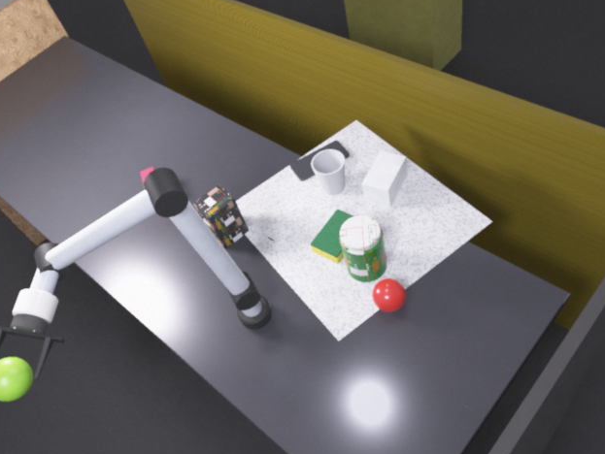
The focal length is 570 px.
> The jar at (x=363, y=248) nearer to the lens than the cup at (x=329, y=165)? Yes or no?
Yes.
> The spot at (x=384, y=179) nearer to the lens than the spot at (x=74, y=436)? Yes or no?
Yes.
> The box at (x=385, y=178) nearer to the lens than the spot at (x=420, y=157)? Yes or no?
Yes.
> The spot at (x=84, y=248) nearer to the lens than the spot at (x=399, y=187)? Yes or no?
Yes.
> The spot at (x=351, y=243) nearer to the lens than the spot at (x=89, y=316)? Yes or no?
Yes.
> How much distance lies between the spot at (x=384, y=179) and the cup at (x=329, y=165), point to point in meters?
0.16
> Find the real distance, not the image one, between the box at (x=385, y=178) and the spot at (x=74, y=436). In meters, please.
1.37
